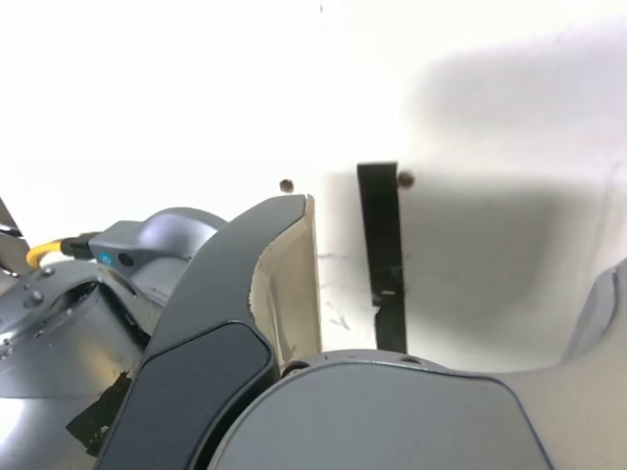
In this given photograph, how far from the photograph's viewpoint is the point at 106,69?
20.9cm

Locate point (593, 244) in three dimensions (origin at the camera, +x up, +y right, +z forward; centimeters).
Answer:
(-0.4, 13.6, 18.2)

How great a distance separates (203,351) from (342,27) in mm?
152

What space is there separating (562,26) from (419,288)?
14.0 cm

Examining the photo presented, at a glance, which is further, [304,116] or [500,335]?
[500,335]

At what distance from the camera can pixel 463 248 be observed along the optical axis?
203mm

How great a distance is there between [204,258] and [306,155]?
0.123 m

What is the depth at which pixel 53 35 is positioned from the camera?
0.207 meters

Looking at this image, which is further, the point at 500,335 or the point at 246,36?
the point at 500,335

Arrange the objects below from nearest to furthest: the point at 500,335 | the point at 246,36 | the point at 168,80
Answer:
the point at 246,36 < the point at 168,80 < the point at 500,335

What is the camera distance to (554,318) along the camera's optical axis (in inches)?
8.18

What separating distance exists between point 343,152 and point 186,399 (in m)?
0.155

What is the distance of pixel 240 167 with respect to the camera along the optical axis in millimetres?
217

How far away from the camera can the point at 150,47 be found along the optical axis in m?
0.196

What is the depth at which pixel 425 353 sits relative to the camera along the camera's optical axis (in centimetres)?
24.8

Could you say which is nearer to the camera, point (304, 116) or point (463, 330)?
point (304, 116)

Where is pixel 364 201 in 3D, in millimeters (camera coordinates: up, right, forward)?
(18, 29, 206)

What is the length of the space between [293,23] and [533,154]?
0.403 ft

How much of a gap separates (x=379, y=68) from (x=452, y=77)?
3.2 centimetres

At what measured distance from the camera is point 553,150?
16.7cm

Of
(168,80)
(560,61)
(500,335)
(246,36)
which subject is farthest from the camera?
(500,335)

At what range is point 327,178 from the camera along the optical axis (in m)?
0.205

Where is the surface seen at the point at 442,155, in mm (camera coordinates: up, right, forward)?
(38, 63, 182)
